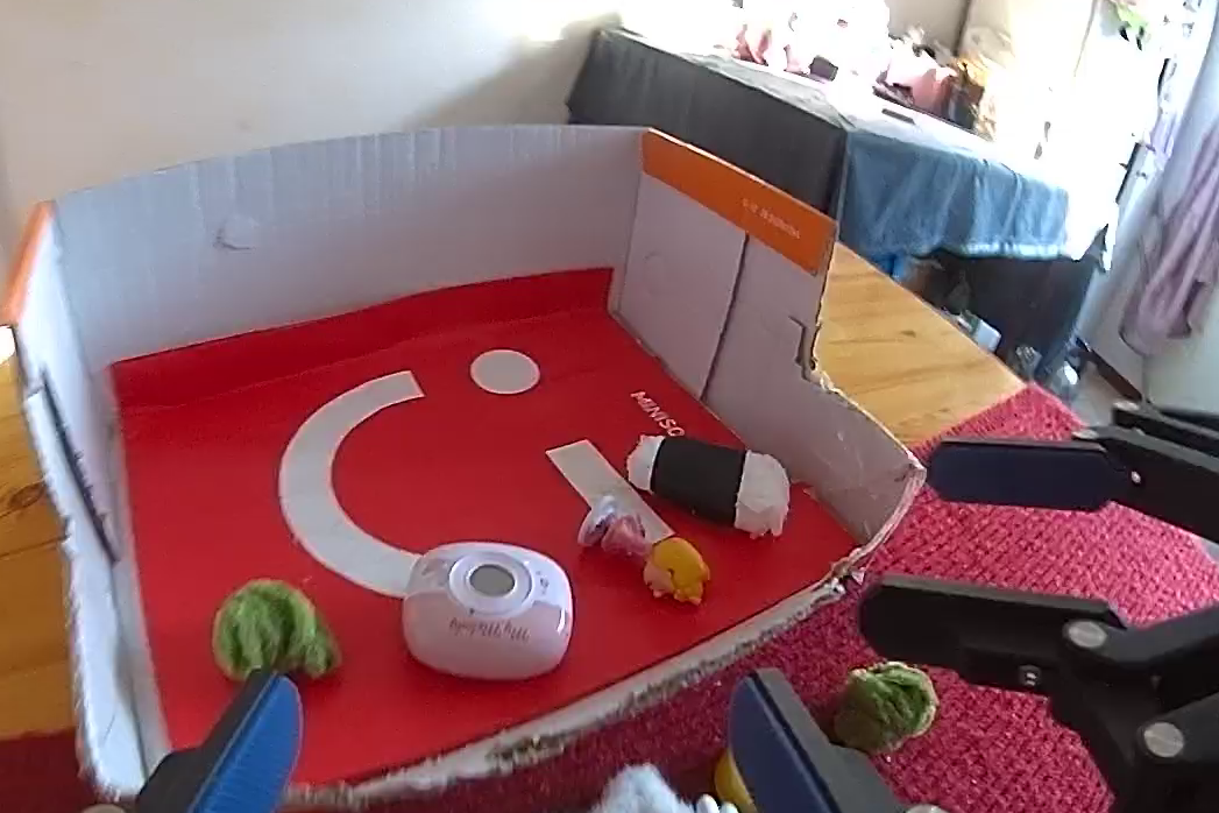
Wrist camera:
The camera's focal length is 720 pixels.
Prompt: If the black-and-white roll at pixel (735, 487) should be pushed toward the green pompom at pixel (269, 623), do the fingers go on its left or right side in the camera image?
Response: right

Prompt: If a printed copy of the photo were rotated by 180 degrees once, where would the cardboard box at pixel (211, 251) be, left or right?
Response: right

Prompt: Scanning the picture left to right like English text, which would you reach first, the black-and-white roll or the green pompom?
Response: the green pompom

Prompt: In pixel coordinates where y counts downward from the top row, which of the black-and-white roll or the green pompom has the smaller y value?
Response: the black-and-white roll

